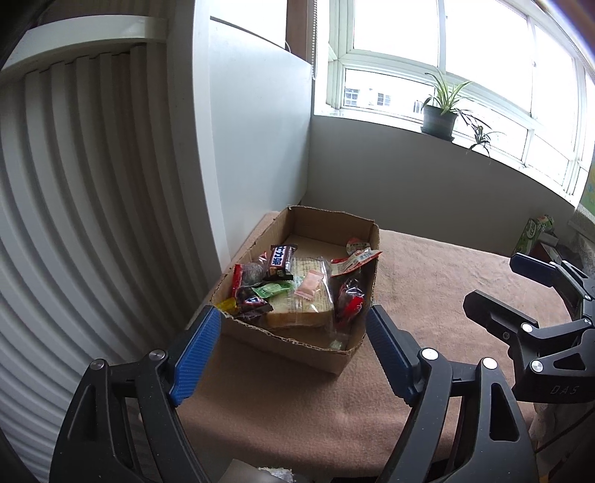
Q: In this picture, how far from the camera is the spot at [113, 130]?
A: Roughly 211 millimeters from the viewpoint.
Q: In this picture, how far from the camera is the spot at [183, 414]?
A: Roughly 176 millimeters from the viewpoint.
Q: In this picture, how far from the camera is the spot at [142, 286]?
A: Roughly 345 millimeters from the viewpoint.
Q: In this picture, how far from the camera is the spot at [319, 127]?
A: Roughly 780 millimeters from the viewpoint.
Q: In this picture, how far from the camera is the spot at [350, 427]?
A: Roughly 177 millimeters from the viewpoint.
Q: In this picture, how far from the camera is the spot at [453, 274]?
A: Roughly 363 millimeters from the viewpoint.
